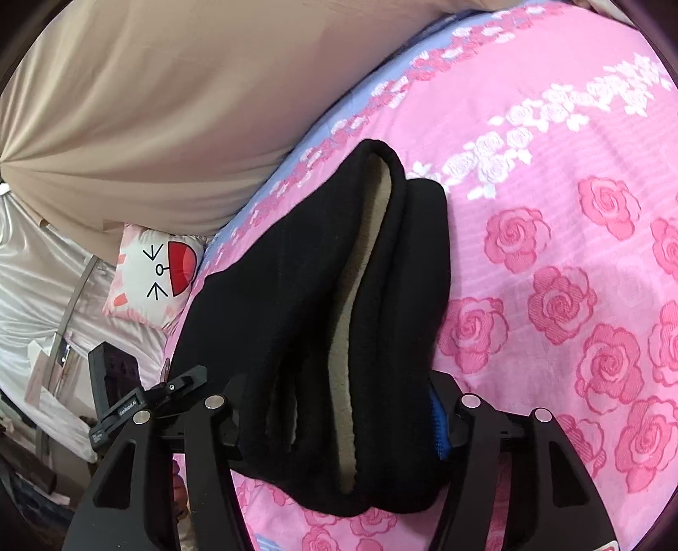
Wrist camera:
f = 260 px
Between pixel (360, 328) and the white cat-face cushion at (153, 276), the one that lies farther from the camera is the white cat-face cushion at (153, 276).
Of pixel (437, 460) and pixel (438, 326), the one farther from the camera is pixel (438, 326).
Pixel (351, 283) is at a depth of 4.7 inches.
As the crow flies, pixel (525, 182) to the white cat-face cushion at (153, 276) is 37.2 inches.
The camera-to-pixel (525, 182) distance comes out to 4.3 inches.
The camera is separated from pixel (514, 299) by 3.7 inches.
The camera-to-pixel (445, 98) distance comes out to 7.9 inches.
